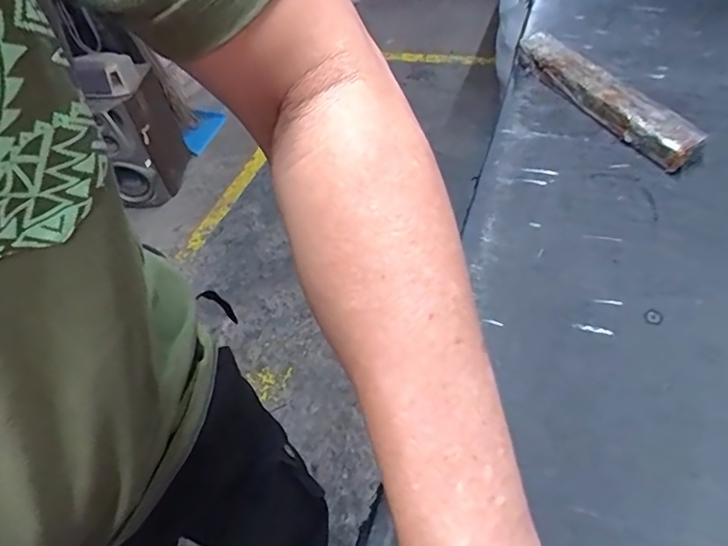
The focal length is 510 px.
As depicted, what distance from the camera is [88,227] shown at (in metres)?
0.23

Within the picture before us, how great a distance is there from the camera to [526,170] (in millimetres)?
519

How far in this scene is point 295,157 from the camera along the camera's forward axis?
21.9 centimetres

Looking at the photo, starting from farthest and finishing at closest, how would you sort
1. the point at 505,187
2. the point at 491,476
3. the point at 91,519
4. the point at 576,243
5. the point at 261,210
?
the point at 261,210 > the point at 505,187 > the point at 576,243 > the point at 91,519 > the point at 491,476

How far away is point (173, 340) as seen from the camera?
41.5 cm

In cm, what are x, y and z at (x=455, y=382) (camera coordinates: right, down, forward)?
(3.4, 4.1, 19.2)

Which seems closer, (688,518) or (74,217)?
(74,217)

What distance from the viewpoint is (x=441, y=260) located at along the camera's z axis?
0.672 ft

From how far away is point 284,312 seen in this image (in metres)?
1.58

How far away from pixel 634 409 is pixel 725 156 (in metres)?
0.31

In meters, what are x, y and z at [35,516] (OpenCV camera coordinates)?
(-0.166, 0.123, 0.258)

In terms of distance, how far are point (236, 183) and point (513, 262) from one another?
1.70 metres

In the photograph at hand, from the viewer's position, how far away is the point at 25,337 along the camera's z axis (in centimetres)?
22.3

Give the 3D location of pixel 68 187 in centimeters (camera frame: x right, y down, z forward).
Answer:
(-12.3, -3.6, 21.2)

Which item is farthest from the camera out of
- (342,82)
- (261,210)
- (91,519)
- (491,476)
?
(261,210)

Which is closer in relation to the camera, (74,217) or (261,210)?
(74,217)

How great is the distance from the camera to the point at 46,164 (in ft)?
0.67

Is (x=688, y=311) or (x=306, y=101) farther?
(x=688, y=311)

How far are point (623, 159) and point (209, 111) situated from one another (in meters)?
2.23

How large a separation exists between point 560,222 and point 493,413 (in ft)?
1.05

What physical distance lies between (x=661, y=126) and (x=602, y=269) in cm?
18.4

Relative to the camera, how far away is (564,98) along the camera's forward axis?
59.5cm

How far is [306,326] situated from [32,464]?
1.29m
